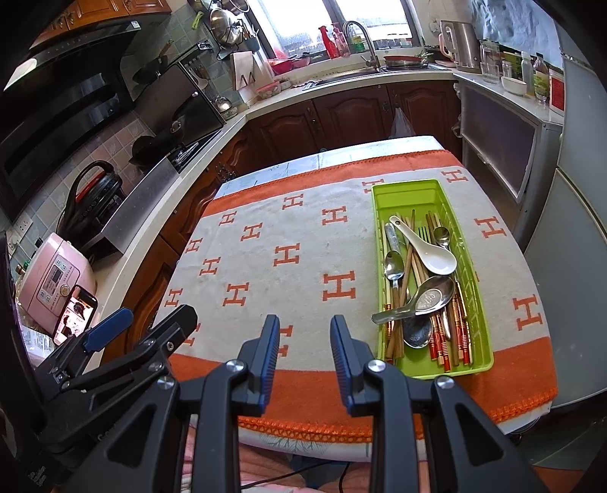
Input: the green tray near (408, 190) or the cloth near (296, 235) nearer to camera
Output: the green tray
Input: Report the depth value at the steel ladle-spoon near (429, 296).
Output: 9.8 inches
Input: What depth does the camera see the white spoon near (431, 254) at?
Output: 10.9 inches
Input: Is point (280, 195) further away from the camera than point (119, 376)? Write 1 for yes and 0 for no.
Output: 1
